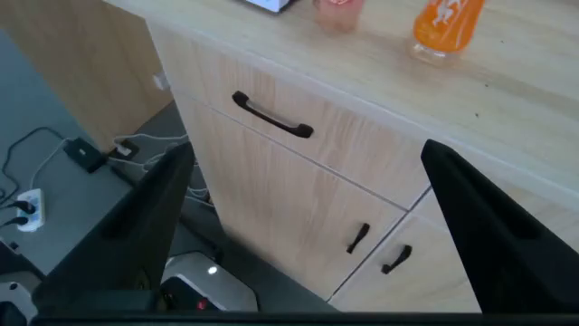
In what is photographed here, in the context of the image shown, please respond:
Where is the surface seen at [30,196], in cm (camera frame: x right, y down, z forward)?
(-117.8, 15.2, 134.8)

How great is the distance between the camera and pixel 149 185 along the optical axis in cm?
9.5

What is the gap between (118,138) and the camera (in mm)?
1520

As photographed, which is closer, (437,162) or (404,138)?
(437,162)

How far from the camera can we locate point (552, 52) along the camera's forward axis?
37.7 cm

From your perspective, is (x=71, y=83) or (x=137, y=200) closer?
(x=137, y=200)

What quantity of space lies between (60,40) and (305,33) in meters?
1.143

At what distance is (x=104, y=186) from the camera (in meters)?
1.369

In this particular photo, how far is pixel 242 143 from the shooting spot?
1.768 ft

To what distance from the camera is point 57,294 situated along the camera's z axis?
6.1 cm

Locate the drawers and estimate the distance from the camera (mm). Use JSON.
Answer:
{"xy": [298, 172], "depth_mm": 508}

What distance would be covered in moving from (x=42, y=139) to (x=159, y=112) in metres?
0.587

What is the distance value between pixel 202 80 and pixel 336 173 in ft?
0.808

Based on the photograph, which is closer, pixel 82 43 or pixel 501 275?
pixel 501 275

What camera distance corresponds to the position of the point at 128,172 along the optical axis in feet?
4.577

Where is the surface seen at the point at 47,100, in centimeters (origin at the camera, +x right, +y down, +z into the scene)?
(-128.4, -33.4, 157.2)

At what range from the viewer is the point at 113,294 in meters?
0.062

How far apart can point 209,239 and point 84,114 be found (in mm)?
791
